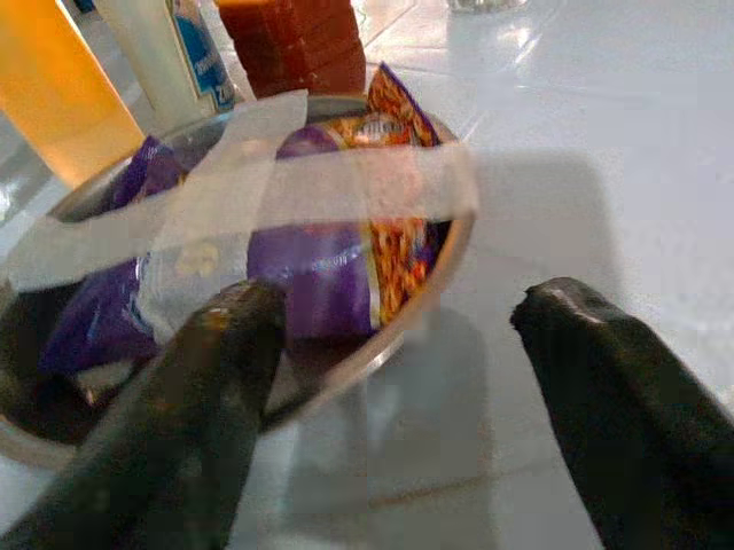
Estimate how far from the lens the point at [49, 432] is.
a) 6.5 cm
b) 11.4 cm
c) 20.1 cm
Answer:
b
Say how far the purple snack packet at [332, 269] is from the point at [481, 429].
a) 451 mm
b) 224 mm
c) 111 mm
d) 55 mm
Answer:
d
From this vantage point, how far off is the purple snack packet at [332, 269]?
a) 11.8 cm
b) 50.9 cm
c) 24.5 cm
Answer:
a
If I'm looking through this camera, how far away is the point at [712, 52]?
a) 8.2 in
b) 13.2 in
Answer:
a
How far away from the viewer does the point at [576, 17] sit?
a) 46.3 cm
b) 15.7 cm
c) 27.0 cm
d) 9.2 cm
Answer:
c
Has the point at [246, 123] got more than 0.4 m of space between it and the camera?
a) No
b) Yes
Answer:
a
